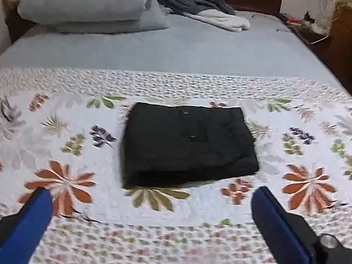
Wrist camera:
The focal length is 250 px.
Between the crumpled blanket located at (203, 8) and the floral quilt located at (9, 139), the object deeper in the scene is the crumpled blanket.
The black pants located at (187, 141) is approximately 36.4 cm in width.
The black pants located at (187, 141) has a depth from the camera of 64.6 cm.
